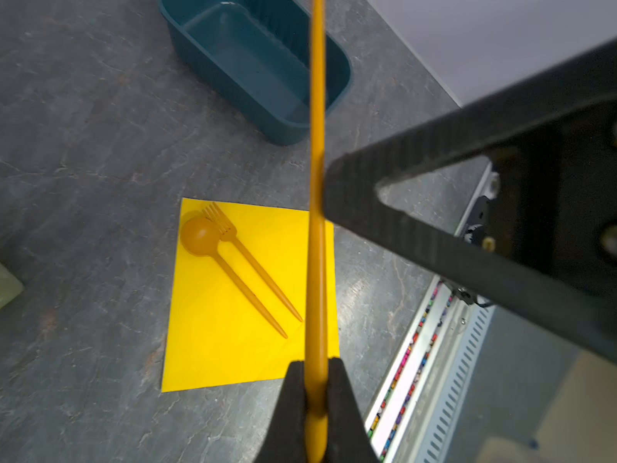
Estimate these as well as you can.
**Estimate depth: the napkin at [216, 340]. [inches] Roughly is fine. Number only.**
12

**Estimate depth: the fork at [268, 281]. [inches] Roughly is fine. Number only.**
13

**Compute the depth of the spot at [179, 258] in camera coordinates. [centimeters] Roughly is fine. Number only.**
31

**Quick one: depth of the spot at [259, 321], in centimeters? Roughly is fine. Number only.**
32

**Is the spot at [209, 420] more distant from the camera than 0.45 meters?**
no

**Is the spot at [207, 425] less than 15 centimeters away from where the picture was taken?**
no

